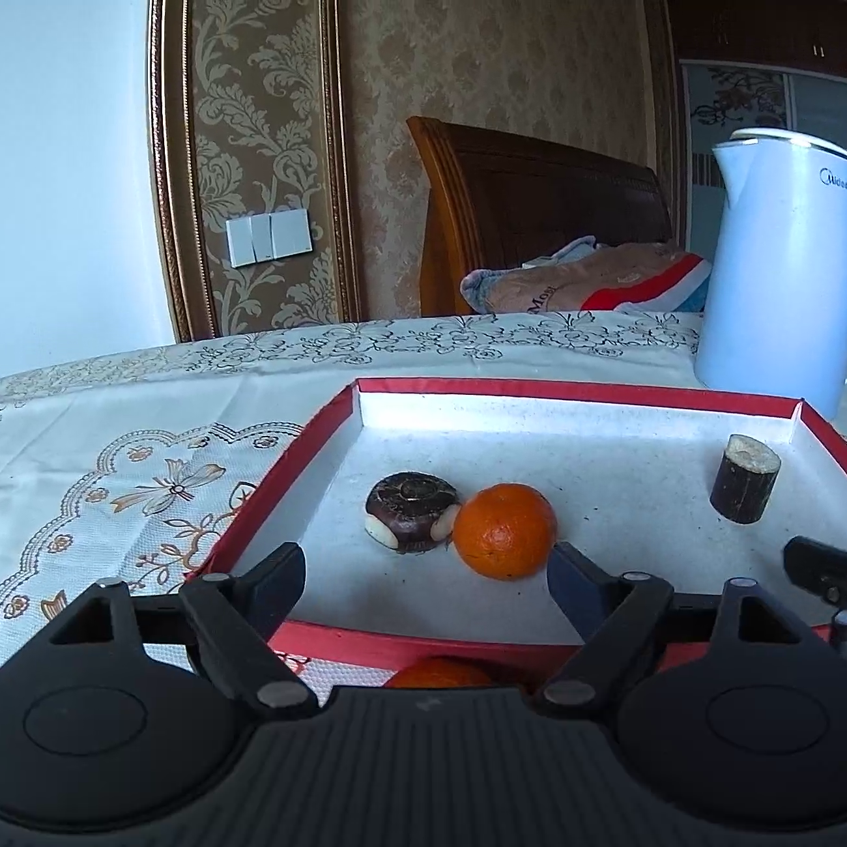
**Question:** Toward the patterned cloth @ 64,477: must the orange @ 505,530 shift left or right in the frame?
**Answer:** left

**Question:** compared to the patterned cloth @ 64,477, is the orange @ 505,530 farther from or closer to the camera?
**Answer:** closer

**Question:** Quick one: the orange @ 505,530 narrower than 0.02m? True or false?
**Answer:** False

